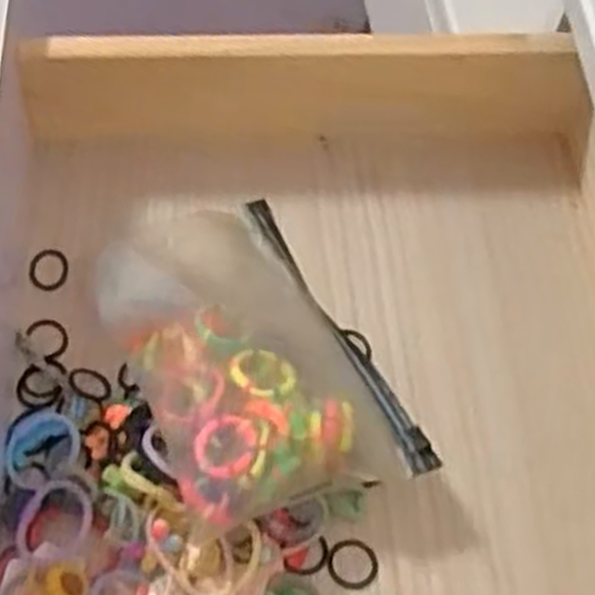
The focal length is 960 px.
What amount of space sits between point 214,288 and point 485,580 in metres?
0.169

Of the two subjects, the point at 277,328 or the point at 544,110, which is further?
the point at 544,110

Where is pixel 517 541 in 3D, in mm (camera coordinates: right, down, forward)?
(93, 103, 415)

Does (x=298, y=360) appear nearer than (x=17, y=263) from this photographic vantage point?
Yes

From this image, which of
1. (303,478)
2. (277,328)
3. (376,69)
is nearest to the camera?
(303,478)

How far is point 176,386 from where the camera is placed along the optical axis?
0.397 metres

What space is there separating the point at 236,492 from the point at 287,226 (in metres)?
0.158

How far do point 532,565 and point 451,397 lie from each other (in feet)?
0.263

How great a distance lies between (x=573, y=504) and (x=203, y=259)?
0.195 m

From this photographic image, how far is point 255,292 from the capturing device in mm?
440

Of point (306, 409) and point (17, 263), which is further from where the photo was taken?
point (17, 263)

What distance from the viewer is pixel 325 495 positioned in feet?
1.317

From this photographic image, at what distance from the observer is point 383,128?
0.507 m

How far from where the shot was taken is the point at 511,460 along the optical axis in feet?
1.414

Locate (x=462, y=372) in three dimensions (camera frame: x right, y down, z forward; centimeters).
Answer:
(7.6, 3.5, 45.1)

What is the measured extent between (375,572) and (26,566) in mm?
142

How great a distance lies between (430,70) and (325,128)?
0.067m

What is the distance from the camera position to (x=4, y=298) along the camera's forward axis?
17.73 inches

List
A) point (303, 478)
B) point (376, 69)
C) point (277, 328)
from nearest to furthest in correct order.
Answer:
point (303, 478) → point (277, 328) → point (376, 69)

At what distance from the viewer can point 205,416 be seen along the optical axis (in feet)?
1.256

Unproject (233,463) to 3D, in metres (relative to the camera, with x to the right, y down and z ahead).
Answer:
(-0.025, 0.064, 0.371)

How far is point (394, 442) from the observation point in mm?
399

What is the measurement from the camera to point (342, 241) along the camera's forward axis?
480mm
